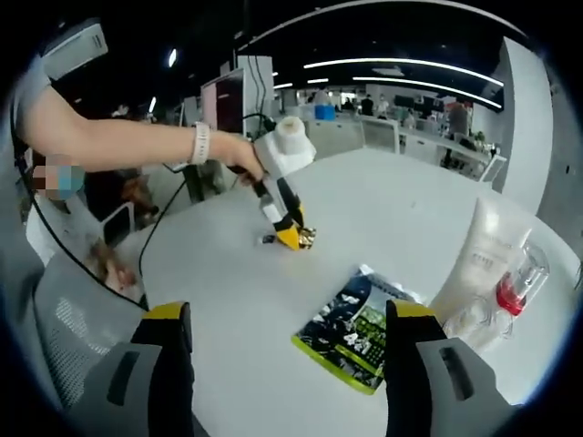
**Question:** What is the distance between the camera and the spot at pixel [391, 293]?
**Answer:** Around 230 millimeters.

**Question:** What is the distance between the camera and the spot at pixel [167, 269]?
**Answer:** Around 299 millimeters.

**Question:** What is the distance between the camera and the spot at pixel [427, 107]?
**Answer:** Around 2914 millimeters.

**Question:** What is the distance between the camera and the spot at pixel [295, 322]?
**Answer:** Around 216 millimeters.

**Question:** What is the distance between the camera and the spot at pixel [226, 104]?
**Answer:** Around 557 millimeters.

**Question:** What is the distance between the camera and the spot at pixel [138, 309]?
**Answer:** Around 218 millimeters.

